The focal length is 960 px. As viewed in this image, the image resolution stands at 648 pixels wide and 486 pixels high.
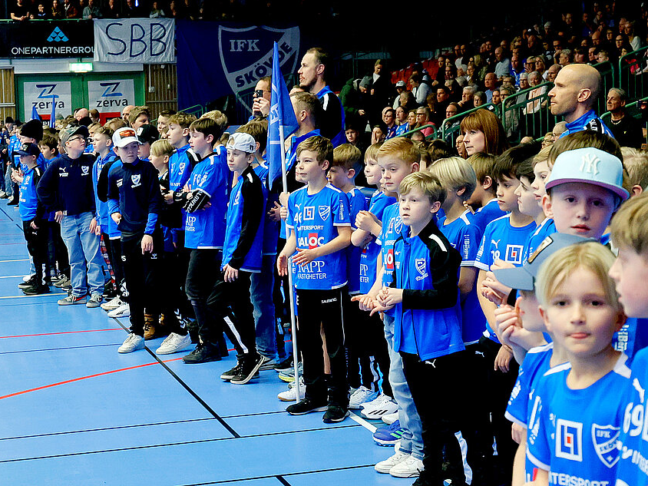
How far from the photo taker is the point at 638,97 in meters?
15.0

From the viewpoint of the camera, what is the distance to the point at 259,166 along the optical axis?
25.0ft

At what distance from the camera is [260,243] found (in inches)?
282

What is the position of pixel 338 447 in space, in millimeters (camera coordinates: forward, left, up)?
(5717, -85, -1207)

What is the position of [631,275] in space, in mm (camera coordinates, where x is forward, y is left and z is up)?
(2217, -701, -72)

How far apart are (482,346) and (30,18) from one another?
2453 cm

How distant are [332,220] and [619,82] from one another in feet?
34.7

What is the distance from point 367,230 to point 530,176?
1.37m

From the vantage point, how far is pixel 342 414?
20.6ft

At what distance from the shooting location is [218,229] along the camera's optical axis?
301 inches

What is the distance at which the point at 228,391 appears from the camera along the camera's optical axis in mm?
7046

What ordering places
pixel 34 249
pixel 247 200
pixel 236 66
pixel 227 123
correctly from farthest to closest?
pixel 236 66 > pixel 34 249 > pixel 227 123 > pixel 247 200

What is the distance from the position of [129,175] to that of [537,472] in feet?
20.7

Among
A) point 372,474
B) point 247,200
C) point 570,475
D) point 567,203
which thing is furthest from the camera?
point 247,200

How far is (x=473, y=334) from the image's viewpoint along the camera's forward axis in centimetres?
495

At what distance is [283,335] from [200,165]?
1542mm

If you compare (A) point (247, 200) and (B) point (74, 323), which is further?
(B) point (74, 323)

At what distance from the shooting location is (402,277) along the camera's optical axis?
475cm

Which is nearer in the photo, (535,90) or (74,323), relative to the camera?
(74,323)

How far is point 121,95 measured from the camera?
27937 mm

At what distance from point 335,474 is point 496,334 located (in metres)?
1.63

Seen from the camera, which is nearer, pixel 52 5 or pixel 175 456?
pixel 175 456

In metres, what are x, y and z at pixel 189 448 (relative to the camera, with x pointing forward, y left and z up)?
(5.72, 0.80, -1.22)
